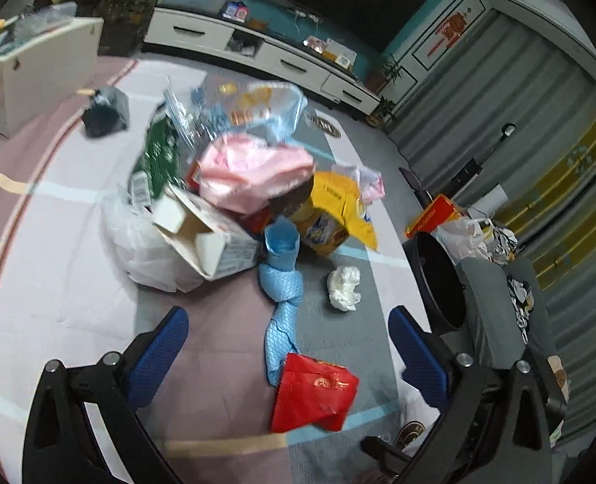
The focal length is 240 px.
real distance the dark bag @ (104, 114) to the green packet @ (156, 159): 10.9 cm
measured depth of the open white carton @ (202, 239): 11.2 cm
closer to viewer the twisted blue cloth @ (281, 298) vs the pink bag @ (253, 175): The pink bag
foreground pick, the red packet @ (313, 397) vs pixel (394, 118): The red packet @ (313, 397)
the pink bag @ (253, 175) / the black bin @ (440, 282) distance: 54.2 cm
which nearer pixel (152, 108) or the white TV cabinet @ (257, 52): Pixel (152, 108)
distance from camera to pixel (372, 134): 221.1 cm
